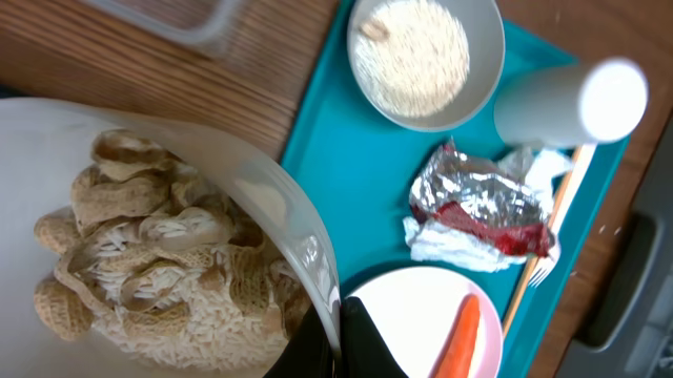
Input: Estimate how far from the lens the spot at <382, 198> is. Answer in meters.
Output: approximately 0.304 meters
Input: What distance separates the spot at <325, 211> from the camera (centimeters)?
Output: approximately 29.6 centimeters
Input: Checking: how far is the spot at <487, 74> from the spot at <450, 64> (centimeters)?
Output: approximately 3.2 centimeters
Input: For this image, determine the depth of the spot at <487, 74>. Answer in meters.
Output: approximately 0.266 meters
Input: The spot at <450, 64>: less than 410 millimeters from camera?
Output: yes
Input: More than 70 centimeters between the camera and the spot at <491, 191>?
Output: no
